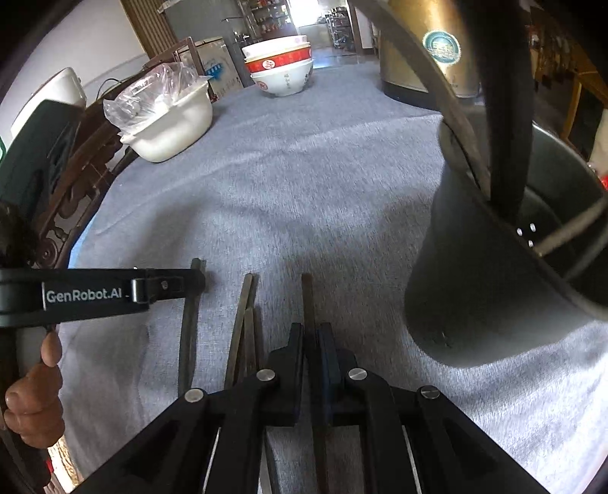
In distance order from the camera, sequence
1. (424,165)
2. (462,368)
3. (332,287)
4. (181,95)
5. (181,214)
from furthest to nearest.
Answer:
(181,95) → (181,214) → (424,165) → (332,287) → (462,368)

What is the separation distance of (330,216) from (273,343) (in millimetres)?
91

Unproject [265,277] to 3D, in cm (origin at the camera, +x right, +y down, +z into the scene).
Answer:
(-2.6, 0.6, 14.4)

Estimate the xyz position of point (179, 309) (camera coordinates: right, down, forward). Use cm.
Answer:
(-9.1, 2.9, 14.8)

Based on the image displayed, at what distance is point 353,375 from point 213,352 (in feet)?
0.295

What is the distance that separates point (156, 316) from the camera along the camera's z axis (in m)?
0.149

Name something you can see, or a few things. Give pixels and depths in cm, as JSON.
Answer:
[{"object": "dark perforated utensil holder", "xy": [494, 274], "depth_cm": 4.1}]

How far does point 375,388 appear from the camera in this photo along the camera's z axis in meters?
0.068

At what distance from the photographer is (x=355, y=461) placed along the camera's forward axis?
8.3cm

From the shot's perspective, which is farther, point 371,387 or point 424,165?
point 424,165

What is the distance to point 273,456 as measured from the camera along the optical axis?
90mm

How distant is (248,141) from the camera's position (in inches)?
9.69

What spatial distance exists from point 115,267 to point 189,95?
26.2 centimetres

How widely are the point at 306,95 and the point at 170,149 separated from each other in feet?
0.772

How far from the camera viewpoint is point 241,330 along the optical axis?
128 mm

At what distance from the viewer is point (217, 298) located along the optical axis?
5.69 inches

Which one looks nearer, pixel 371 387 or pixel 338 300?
pixel 371 387

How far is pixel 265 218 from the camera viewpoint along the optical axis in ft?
0.558
